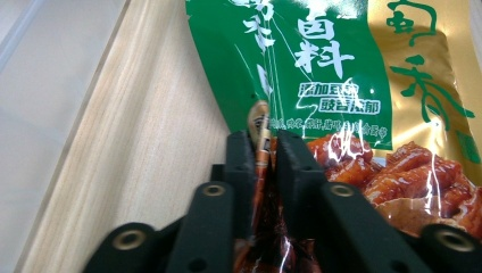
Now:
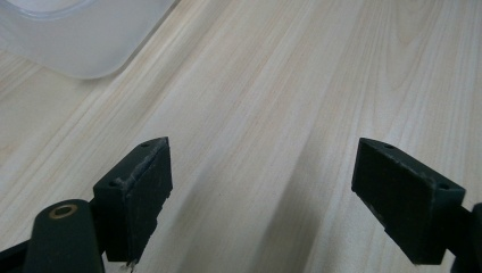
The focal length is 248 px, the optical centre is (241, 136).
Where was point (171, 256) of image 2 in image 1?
out of view
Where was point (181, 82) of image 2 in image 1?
out of view
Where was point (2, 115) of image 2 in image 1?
out of view
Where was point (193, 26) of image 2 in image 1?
[105, 175]
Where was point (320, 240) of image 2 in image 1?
out of view
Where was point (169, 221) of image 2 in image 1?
out of view
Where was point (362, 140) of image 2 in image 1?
on the gripper
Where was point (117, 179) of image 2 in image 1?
on the gripper
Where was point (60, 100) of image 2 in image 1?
out of view
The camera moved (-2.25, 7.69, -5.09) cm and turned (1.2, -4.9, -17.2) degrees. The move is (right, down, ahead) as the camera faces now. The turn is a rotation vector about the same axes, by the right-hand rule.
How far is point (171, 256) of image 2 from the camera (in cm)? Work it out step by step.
In image 1: out of view, so can't triangulate
Depth by eye ≈ 10.9 cm
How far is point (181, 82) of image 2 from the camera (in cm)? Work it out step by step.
In image 1: out of view, so can't triangulate
Depth by eye ≈ 14.7 cm
